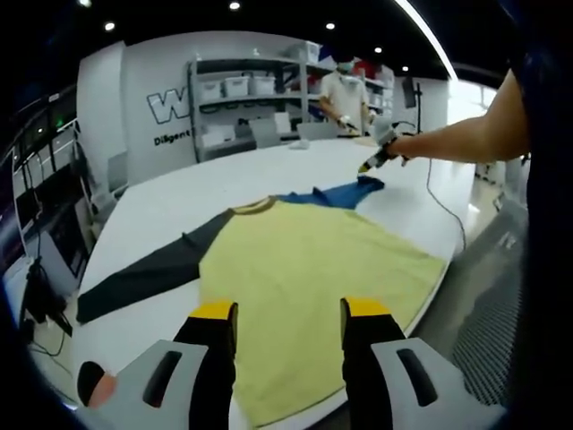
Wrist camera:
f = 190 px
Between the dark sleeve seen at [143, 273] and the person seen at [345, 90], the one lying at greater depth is the person.
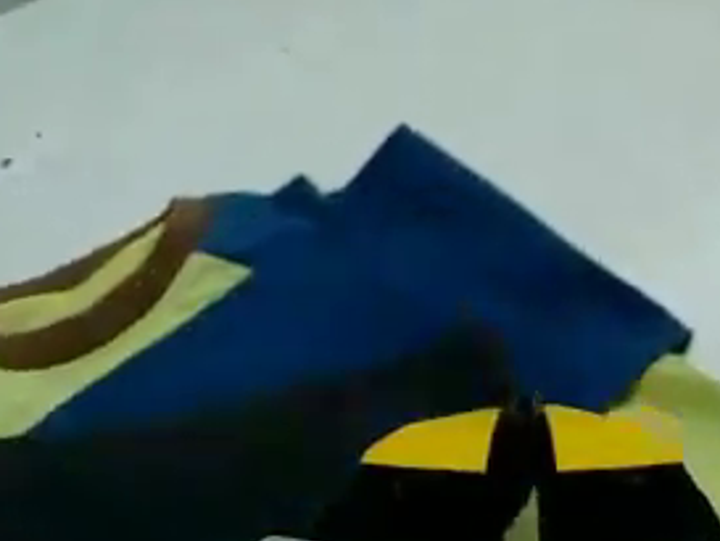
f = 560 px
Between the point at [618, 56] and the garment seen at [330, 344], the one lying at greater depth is the point at [618, 56].
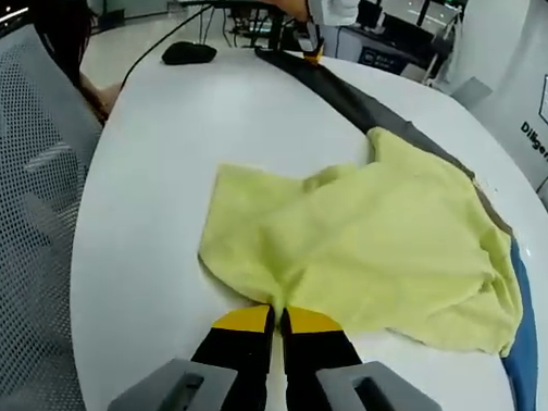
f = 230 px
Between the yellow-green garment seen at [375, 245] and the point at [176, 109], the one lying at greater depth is the point at [176, 109].
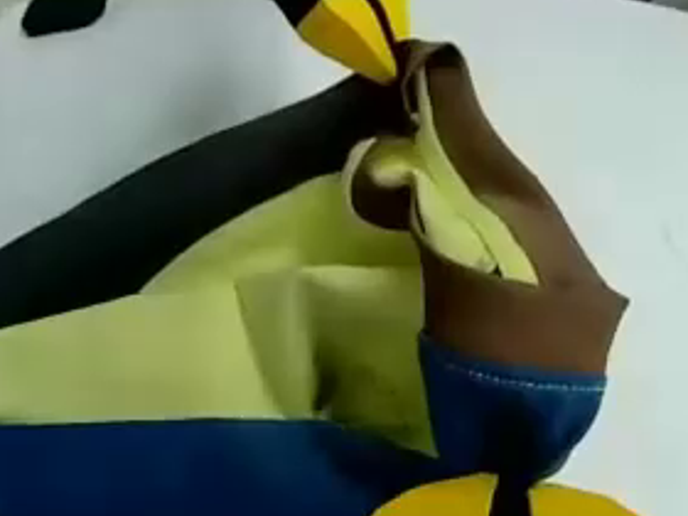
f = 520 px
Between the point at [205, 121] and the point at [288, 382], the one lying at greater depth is the point at [205, 121].
